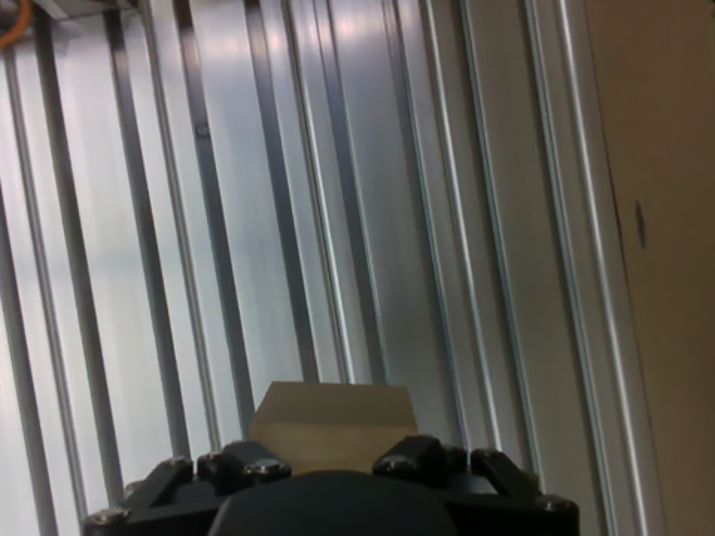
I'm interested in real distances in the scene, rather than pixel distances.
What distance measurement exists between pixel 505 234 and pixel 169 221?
19.7cm

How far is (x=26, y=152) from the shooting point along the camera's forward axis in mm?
377

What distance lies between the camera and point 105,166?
1.248 ft

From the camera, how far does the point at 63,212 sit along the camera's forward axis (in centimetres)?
37.9

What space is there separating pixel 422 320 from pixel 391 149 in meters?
0.102

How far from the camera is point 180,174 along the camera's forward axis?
0.384 metres

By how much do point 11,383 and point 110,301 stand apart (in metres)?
0.071

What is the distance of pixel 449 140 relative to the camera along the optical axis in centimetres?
39.7

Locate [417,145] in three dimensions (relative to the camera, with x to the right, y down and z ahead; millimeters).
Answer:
(35, -72, 395)

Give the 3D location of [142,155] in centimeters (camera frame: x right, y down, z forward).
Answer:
(-12.3, -6.4, 38.2)

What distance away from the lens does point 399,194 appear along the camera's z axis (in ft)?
1.294

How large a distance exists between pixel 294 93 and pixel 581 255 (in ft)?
0.639

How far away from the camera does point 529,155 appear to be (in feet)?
1.313

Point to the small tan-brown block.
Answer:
(328, 423)

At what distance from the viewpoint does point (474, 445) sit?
0.399m
